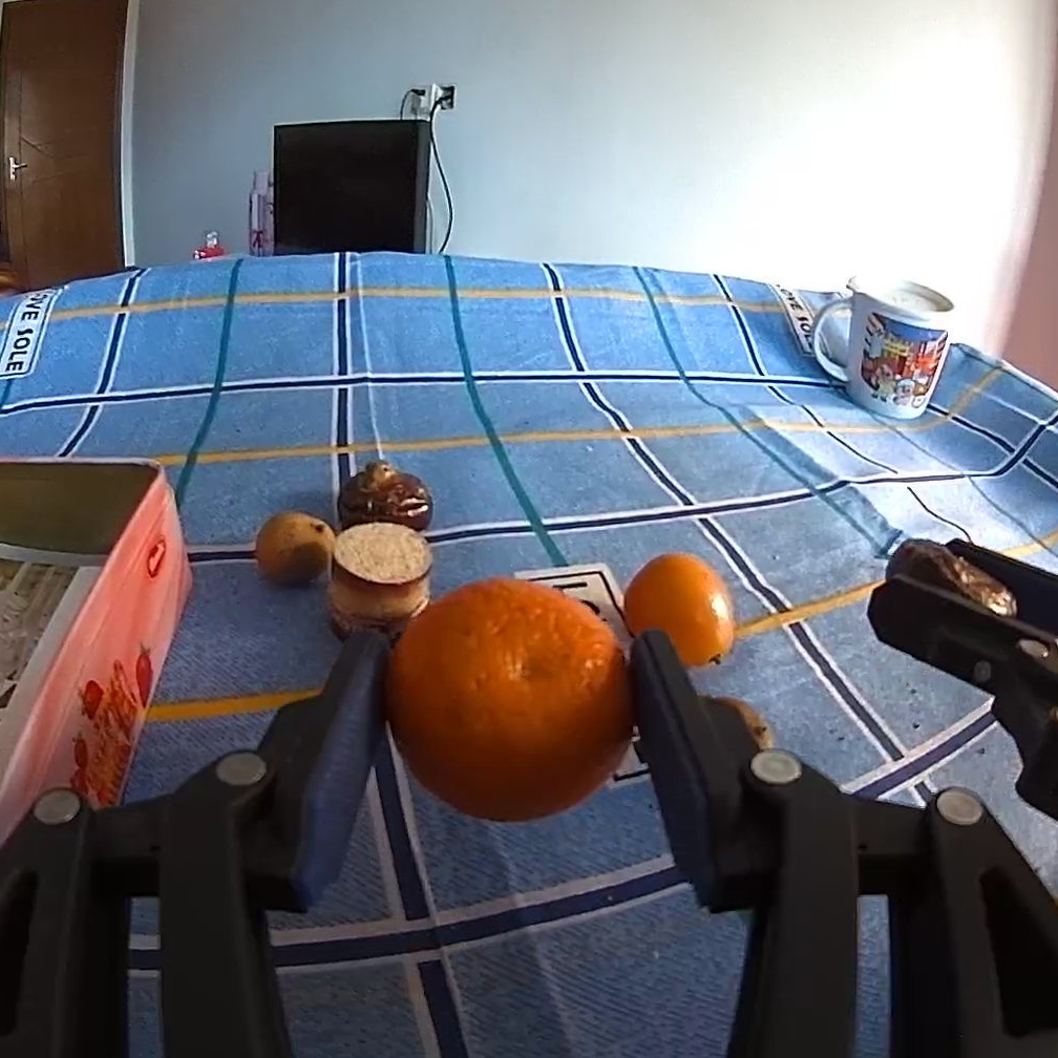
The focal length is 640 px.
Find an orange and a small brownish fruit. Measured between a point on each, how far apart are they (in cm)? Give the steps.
Orange: pixel (505, 681), depth: about 10.1 cm
Small brownish fruit: pixel (295, 544), depth: about 21.5 cm
Offset in the image plane: about 7.4 cm
Depth offset = 21.5 - 10.1 = 11.4 cm
Distance = sqrt(offset in the image plane^2 + depth offset^2) = sqrt(7.4^2 + 11.4^2) = 13.6 cm
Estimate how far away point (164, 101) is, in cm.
277.3
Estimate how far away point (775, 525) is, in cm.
28.3
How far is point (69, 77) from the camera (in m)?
2.706
